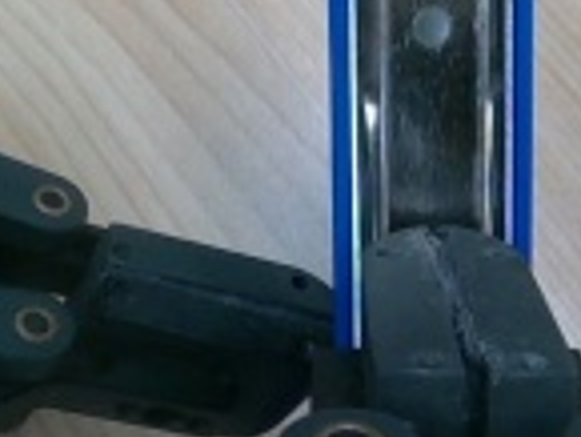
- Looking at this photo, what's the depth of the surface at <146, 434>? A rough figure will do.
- 16 cm
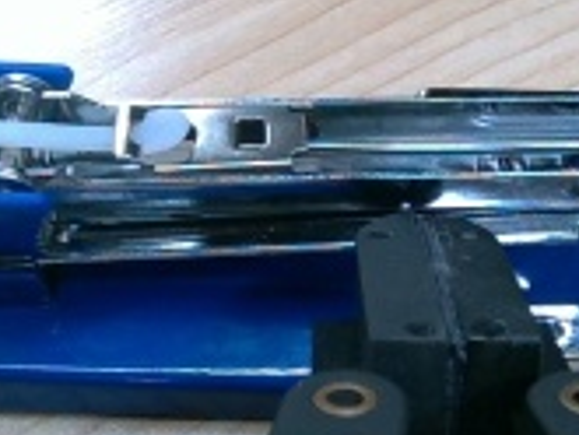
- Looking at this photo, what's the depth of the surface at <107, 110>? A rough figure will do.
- 11 cm
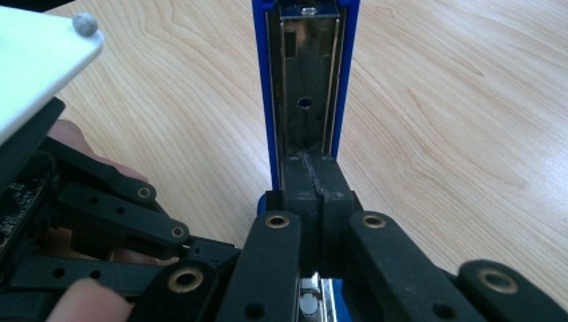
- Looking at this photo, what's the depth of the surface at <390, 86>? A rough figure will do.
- 22 cm
